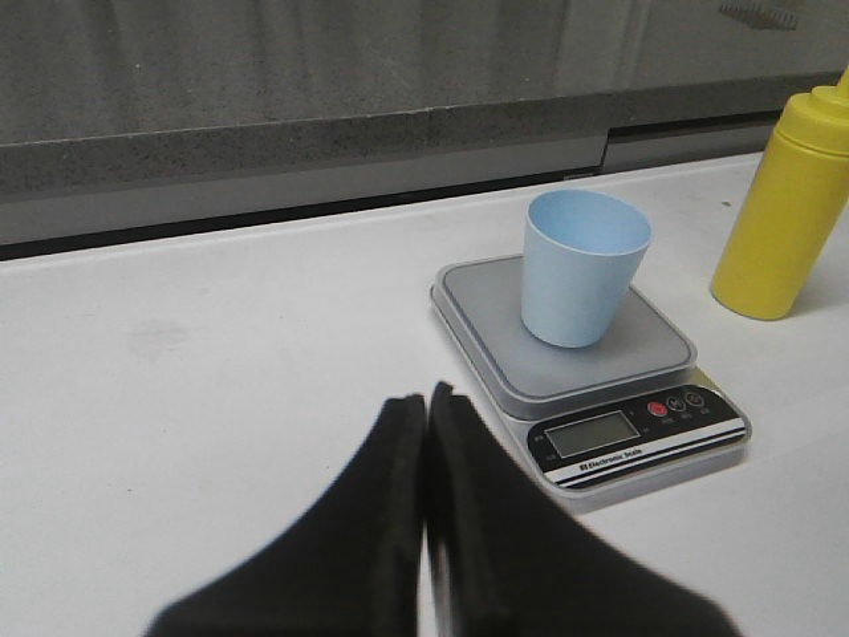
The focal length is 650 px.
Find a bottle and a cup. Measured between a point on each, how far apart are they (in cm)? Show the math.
Bottle: pixel (797, 195), depth ≈ 45.5 cm
Cup: pixel (588, 239), depth ≈ 43.0 cm
Difference in the image plane ≈ 15.4 cm
Depth difference = 45.5 - 43.0 = 2.5 cm
Distance = sqrt(difference in the image plane^2 + depth difference^2) = sqrt(15.4^2 + 2.5^2) = 15.6 cm
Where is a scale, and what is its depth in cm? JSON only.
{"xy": [617, 418], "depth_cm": 39.7}
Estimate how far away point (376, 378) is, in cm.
44.1
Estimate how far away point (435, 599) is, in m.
0.100
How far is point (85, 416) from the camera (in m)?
0.400
